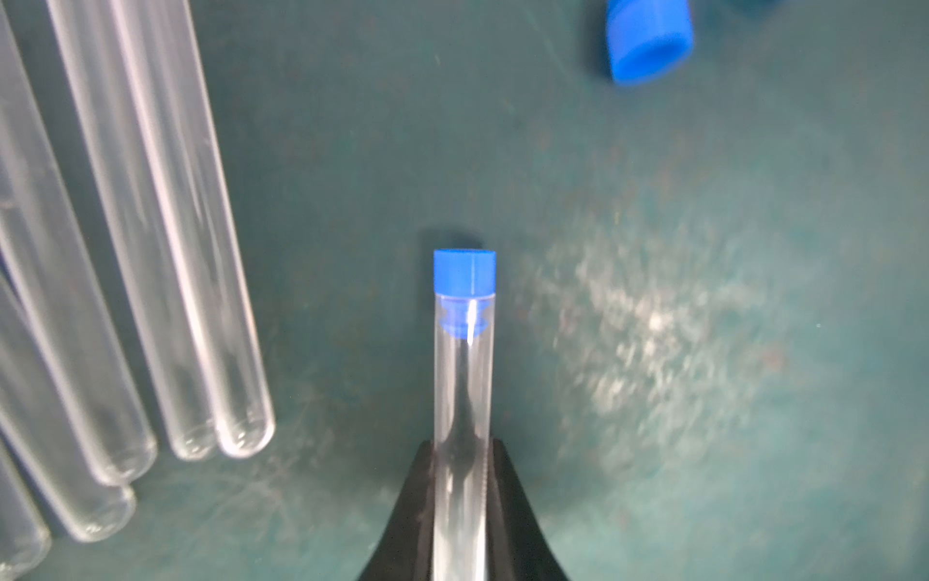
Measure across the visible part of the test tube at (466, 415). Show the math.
Physical size ≈ 1.4 cm
Opposite edges: (434, 415), (489, 415)
Apparent size = 489 - 434 = 55 px
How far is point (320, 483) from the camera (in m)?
0.101
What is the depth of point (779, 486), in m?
0.092
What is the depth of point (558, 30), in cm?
7.7
